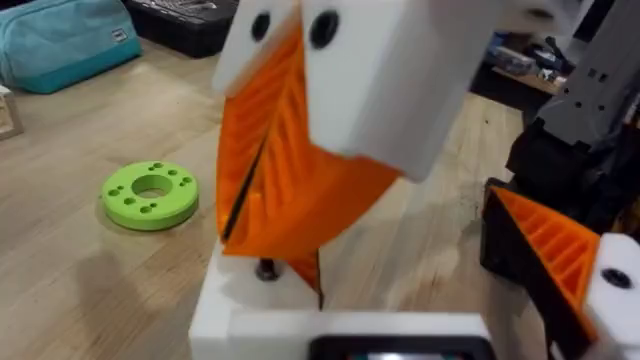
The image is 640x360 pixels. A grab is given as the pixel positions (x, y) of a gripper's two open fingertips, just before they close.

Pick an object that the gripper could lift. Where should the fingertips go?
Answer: [[151, 194], [203, 226]]

